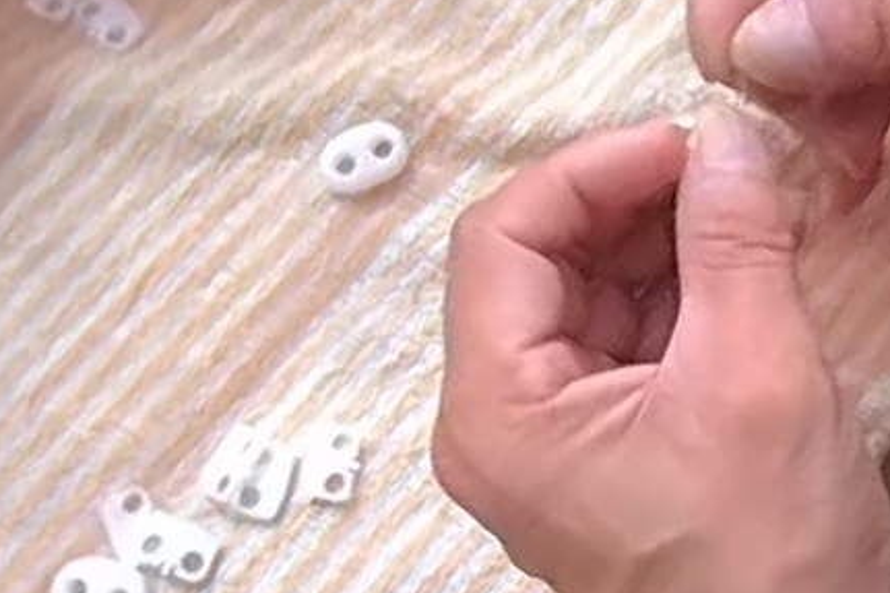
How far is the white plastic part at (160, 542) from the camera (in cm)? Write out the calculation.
Edge pixels: (101, 505), (211, 574)
Actual size ~ 3.1 cm
Size in pixels = sqrt((211 - 101)**2 + (574 - 505)**2) = 130 px
Focal length ~ 1290 px
Distance = focal length * actual size / size in pixels = 1290 * 3.1 / 130 = 30.8 cm
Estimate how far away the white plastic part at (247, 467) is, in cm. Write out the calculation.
Edge pixels: (209, 455), (288, 499)
Actual size ~ 2.2 cm
Size in pixels = sqrt((288 - 209)**2 + (499 - 455)**2) = 90 px
Distance = focal length * actual size / size in pixels = 1290 * 2.2 / 90 = 31.5 cm
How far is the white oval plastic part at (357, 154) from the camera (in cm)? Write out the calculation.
Edge pixels: (321, 179), (406, 136)
Actual size ~ 2.4 cm
Size in pixels = sqrt((406 - 321)**2 + (179 - 136)**2) = 95 px
Distance = focal length * actual size / size in pixels = 1290 * 2.4 / 95 = 32.6 cm
